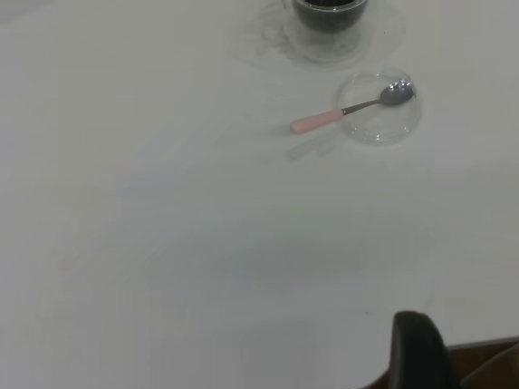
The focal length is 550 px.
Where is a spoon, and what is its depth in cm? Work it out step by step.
Pixel: (397, 92)
Edge pixels: (293, 131), (413, 87)
Size in the image = √((413 − 293)² + (131 − 87)²) = 128 px
Real size ≈ 13.3 cm
Distance from the camera = focal length × real size / size in the image = 550 × 13.3 / 128 = 57.1 cm
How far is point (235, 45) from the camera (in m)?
0.60
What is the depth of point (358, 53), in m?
0.59
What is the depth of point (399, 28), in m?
0.61
